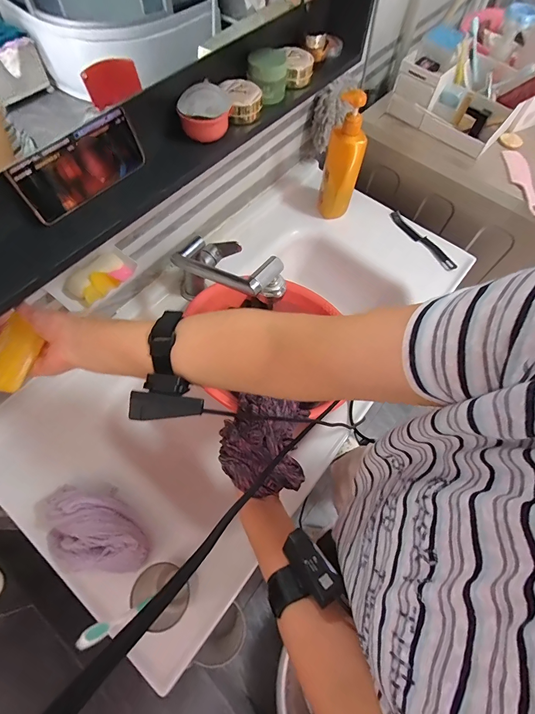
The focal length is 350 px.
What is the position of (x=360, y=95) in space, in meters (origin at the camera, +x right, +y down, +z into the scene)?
(0.172, -0.481, 0.641)

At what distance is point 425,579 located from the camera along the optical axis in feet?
0.78

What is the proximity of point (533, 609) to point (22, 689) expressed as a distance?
30.03 inches

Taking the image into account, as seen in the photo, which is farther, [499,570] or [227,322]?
[227,322]

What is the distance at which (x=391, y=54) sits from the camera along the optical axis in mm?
977

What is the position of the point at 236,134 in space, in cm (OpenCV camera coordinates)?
(-5.0, -36.5, 57.0)

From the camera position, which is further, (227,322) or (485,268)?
(485,268)

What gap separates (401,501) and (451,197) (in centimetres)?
82.5

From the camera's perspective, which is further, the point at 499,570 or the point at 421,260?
the point at 421,260

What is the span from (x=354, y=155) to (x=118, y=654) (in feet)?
2.81

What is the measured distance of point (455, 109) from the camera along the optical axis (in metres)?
0.81

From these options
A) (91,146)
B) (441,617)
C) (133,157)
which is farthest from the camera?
(133,157)

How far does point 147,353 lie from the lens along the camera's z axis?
35.3cm

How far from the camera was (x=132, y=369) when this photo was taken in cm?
36.9

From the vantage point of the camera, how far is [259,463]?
0.47m

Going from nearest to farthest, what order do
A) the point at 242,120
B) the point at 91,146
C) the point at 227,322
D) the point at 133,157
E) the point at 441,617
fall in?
the point at 441,617 → the point at 227,322 → the point at 91,146 → the point at 133,157 → the point at 242,120

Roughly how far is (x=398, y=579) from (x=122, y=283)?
1.758ft

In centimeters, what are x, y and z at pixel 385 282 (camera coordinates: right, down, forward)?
(29.1, -18.3, 85.7)

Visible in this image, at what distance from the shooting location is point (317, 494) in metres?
1.37

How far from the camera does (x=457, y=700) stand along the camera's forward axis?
196 millimetres

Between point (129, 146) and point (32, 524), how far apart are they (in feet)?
1.98

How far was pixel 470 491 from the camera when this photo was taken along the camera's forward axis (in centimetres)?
22.3

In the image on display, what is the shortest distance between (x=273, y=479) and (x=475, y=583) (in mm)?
294
